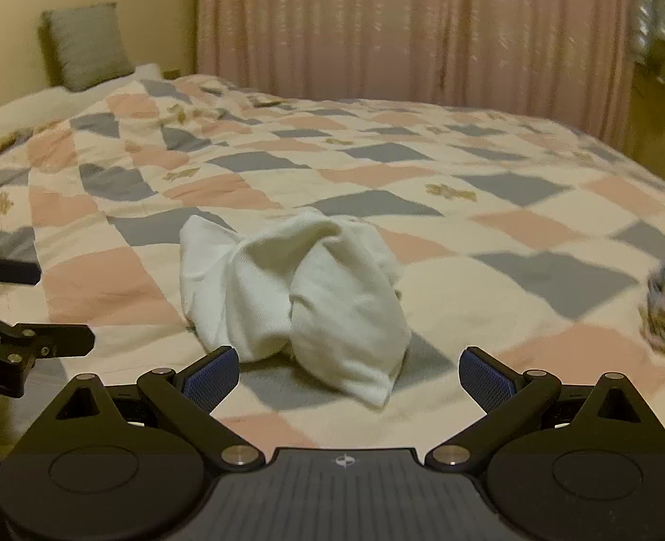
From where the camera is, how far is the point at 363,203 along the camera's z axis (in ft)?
1.632

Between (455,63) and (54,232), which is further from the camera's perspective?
(455,63)

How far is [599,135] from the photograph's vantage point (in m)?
1.539

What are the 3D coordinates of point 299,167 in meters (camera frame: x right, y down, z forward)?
(-0.061, -0.186, 0.622)

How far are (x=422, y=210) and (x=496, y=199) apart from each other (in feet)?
0.476

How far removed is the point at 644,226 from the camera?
0.426 meters

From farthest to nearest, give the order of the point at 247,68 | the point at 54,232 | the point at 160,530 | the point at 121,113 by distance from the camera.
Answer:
the point at 247,68
the point at 121,113
the point at 54,232
the point at 160,530

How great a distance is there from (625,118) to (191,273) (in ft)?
7.592

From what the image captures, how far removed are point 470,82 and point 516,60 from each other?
1.016ft

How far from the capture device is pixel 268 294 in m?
0.254

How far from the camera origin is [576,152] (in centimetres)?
88.5

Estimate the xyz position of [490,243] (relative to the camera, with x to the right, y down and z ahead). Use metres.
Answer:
(0.185, -0.032, 0.386)

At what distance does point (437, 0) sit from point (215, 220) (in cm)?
179.3

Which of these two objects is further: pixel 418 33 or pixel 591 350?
pixel 418 33

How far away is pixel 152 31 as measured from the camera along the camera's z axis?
138.9cm

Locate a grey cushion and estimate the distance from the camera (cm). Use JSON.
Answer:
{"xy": [85, 44], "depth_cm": 90.6}

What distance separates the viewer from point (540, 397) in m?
0.072

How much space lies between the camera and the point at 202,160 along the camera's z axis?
673 mm
